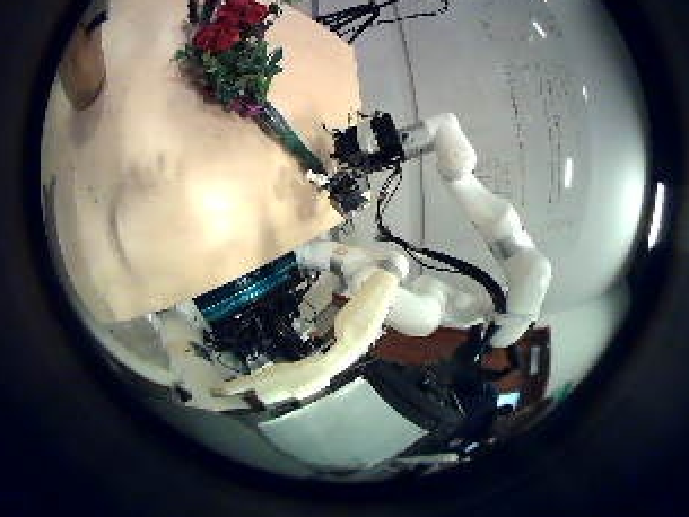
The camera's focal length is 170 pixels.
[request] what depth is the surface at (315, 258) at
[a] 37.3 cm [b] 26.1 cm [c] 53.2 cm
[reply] c
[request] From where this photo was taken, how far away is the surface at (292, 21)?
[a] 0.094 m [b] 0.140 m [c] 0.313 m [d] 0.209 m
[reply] b
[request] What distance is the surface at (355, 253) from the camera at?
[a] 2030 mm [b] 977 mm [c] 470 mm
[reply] c
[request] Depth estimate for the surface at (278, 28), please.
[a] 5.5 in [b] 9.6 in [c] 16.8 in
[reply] a
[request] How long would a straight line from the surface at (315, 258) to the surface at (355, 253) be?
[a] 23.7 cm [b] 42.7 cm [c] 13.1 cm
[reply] c
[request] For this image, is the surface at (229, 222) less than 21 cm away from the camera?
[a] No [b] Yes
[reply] a
